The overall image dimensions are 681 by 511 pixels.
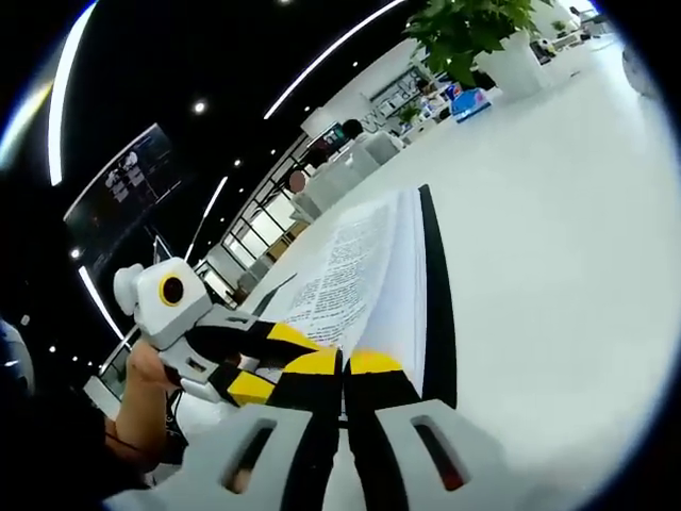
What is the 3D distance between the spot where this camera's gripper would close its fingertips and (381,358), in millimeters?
35

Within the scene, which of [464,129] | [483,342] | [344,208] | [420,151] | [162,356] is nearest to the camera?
[483,342]

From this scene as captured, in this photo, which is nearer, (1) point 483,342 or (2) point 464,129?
(1) point 483,342

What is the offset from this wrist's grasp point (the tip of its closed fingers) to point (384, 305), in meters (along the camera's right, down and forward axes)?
(0.020, -0.017, 0.030)

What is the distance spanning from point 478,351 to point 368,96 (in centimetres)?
540.2

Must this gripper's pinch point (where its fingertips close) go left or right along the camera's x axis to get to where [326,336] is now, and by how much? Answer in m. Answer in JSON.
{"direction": "left", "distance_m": 0.024}

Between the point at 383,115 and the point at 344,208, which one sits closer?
the point at 344,208

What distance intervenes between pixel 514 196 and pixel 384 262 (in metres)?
0.134

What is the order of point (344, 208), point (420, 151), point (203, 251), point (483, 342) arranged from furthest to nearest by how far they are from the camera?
point (203, 251), point (344, 208), point (420, 151), point (483, 342)

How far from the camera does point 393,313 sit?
14.3 cm

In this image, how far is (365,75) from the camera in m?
3.879

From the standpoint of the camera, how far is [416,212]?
0.259 m

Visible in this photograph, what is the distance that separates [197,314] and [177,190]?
763 millimetres

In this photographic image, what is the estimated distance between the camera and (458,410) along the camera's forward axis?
0.208ft

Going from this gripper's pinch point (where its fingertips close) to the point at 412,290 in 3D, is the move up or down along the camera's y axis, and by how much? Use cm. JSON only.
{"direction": "up", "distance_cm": 2.9}

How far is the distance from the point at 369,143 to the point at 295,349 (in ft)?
7.072

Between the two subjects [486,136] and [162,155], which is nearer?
[486,136]

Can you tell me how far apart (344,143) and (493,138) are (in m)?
3.136

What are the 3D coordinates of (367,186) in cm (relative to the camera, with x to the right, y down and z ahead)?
(9.9, -24.7, 81.7)

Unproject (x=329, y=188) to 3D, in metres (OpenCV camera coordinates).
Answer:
(-0.075, -0.393, 1.350)

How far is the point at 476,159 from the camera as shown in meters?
0.244

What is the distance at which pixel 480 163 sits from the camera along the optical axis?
0.224 metres

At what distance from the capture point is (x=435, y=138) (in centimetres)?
59.2

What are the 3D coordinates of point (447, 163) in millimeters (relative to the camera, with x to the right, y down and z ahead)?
(176, -147, 321)

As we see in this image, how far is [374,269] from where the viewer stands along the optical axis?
8.41 inches

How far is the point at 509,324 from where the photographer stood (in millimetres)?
75

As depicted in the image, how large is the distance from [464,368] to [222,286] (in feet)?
20.360
